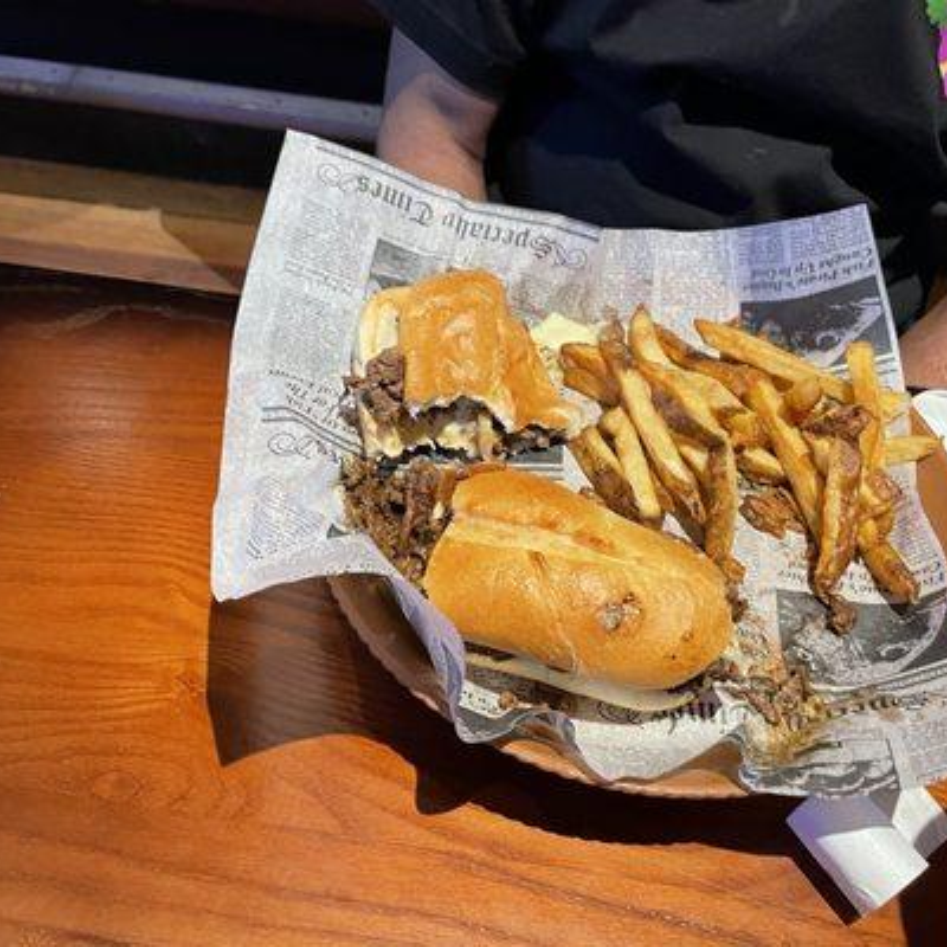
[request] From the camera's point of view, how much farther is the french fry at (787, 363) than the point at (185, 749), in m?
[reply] 0.099 meters
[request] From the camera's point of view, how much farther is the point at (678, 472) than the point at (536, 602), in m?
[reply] 0.076 meters
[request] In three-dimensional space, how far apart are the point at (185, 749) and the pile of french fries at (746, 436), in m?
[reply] 0.248 meters
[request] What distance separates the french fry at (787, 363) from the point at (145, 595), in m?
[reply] 0.266 meters
